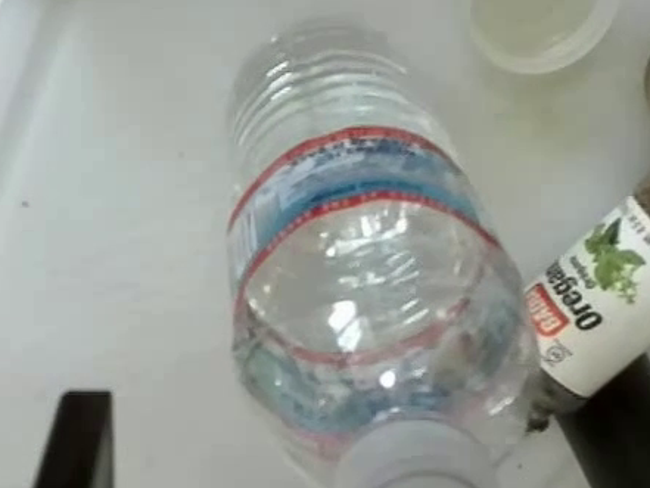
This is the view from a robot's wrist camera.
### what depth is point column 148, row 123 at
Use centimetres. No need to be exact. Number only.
36

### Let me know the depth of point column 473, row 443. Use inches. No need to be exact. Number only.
8

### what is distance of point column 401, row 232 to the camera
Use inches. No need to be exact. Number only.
9

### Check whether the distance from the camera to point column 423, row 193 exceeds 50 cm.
no

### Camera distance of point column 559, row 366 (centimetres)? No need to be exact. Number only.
37

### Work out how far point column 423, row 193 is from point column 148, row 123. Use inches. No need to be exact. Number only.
6

